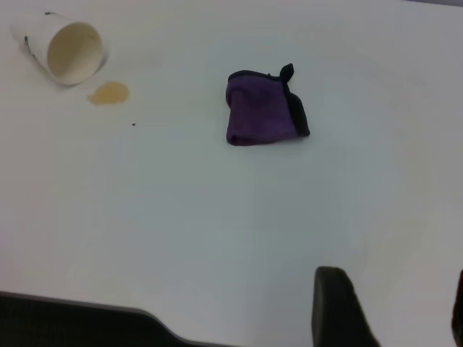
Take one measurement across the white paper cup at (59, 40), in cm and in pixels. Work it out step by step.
Physical size ≈ 8.0 cm
Edge pixels: (37, 61), (79, 22)
Apparent size = √((79 - 37)² + (61 - 22)²) = 57 px
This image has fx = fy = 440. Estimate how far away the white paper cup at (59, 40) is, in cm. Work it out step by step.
Depth = focal length · physical size / apparent size = 440 · 8.0 / 57 = 61.8 cm
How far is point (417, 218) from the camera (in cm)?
53.3
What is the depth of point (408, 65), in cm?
67.0
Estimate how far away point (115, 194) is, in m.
0.54
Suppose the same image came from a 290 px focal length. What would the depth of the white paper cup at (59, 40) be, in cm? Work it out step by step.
Depth = focal length · physical size / apparent size = 290 · 8.0 / 57 = 40.7 cm
